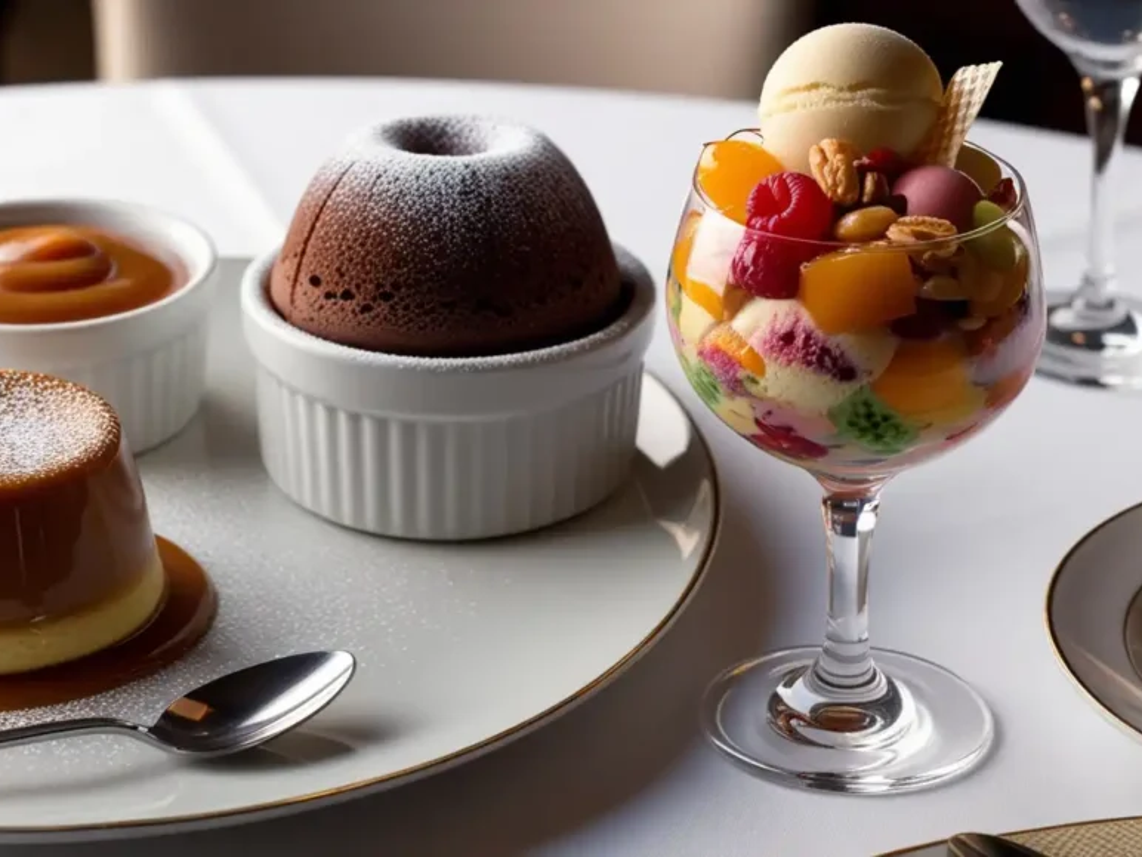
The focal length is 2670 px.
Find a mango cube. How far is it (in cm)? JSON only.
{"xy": [857, 290], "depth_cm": 54.6}
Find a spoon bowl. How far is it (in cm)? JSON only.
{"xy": [253, 705], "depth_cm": 58.9}
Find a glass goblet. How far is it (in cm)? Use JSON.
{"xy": [852, 431], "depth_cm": 56.6}
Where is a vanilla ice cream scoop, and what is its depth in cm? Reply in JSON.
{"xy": [848, 93], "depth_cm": 57.3}
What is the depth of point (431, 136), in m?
0.738
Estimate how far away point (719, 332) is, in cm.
57.0
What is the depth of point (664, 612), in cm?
63.5
